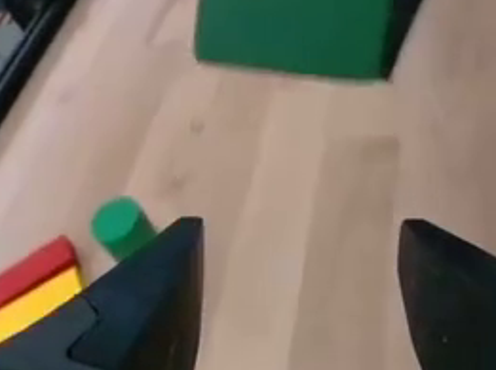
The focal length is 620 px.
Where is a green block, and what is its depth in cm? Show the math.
Pixel: (120, 226)
Endpoints: (100, 241), (143, 212)
Apparent size = √((143 - 100)² + (241 - 212)²) = 52 px
Real size ≈ 2.7 cm
Distance from the camera = focal length · real size / apparent size = 620 · 2.7 / 52 = 32.2 cm
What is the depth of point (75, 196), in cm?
45.0
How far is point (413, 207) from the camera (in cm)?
35.1
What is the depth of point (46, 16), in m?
0.61
